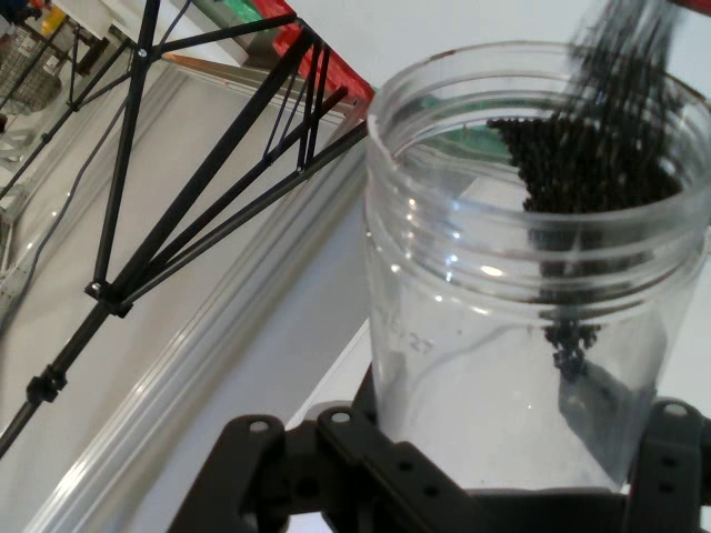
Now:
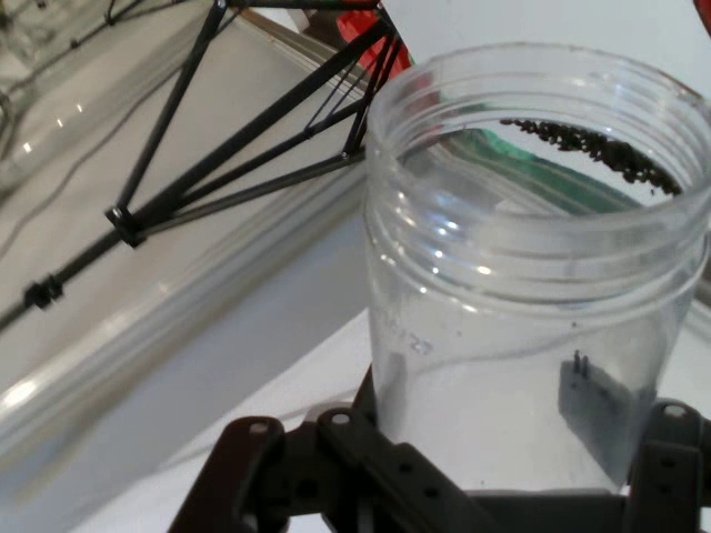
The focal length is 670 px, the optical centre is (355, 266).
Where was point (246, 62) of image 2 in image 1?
[208, 110]
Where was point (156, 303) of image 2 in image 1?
[167, 366]
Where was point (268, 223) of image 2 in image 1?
[255, 258]
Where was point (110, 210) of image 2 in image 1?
[89, 286]
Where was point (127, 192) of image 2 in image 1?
[101, 264]
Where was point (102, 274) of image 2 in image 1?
[117, 351]
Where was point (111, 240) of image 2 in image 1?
[99, 316]
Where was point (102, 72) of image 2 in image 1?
[81, 158]
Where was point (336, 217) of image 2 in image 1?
[320, 234]
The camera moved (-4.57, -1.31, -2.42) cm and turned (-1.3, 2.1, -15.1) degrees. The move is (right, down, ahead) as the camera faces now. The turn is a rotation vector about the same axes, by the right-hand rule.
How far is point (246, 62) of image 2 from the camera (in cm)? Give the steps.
In image 1: (208, 110)
Lens distortion: small
Without the rotation = (208, 110) rotated by (1.3, -2.1, 15.1) degrees = (230, 56)
Parallax in x = 230 - 246 = -16 px
Pixels from centre = 230 - 355 = -125 px
Depth = (focal length * move right - pixels from centre * move ahead) / parallax = (670 * (-4.57) - (-125) * (-2.42)) / (-16) = (-3061.9 - 302.5) / (-16) = -3364.4 / (-16) = 210.3 cm
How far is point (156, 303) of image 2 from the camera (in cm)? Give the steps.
In image 1: (167, 366)
Lens distortion: small
Without the rotation = (167, 366) rotated by (1.3, -2.1, 15.1) degrees = (123, 296)
Parallax in x = 123 - 156 = -33 px
Pixels from centre = 123 - 355 = -232 px
Depth = (focal length * move right - pixels from centre * move ahead) / parallax = (670 * (-4.57) - (-232) * (-2.42)) / (-33) = (-3061.9 - 561.44) / (-33) = -3623.34 / (-33) = 109.8 cm
